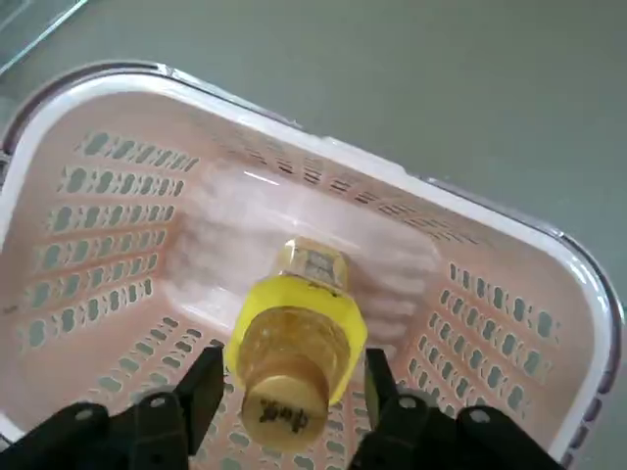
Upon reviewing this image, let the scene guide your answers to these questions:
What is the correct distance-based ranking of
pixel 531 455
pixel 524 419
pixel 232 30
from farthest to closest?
pixel 232 30
pixel 524 419
pixel 531 455

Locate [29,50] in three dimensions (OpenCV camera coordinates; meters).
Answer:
(-0.244, -0.162, 0.322)

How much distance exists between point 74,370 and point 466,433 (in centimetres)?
21.1

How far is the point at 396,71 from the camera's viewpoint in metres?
0.324

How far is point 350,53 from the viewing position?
12.68 inches

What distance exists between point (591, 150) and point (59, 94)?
1.290ft

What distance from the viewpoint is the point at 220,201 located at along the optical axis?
1.093ft

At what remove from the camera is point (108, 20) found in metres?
0.319

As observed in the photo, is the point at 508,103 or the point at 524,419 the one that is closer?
the point at 524,419

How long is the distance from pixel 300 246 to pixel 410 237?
0.100m

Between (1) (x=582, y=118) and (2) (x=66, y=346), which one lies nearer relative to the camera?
(2) (x=66, y=346)

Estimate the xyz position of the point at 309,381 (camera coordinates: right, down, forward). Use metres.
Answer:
(-0.002, 0.049, 0.131)

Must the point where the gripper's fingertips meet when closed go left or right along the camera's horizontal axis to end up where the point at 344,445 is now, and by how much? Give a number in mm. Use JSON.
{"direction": "right", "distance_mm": 27}

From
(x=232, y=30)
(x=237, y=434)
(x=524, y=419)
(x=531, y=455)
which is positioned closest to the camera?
(x=531, y=455)

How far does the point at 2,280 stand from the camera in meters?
0.172

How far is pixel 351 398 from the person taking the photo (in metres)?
0.299

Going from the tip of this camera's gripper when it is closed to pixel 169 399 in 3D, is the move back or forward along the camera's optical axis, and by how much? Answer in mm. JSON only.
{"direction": "back", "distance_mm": 50}

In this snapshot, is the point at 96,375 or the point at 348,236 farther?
the point at 348,236

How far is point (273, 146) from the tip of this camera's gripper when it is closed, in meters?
0.110

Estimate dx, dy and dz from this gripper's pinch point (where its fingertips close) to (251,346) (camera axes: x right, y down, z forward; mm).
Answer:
(-19, -5, 7)

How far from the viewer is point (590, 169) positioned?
335 mm

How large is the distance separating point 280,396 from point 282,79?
274 millimetres

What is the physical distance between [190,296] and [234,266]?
48 millimetres

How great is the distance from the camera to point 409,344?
346 millimetres

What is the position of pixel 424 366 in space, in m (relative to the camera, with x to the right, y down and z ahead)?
(0.091, 0.105, 0.314)

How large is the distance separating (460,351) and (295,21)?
0.971 ft

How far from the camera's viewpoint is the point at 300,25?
31.9cm
